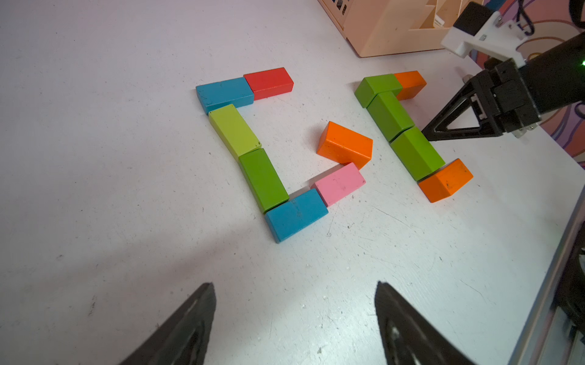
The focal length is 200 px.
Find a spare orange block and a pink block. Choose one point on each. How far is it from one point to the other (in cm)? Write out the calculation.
Spare orange block: at (345, 145), depth ≈ 23.6 cm
Pink block: at (340, 183), depth ≈ 23.0 cm
Offset across the image ≈ 4.1 cm
Depth offset = 23.6 − 23.0 = 0.6 cm
Total distance = √(offset across the image² + depth offset²) = √(4.1² + 0.6²) = 4.1 cm
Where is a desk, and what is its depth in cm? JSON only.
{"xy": [126, 158], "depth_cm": 19.6}
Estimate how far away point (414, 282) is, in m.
0.222
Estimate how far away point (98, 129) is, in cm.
20.0
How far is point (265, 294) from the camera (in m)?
0.181
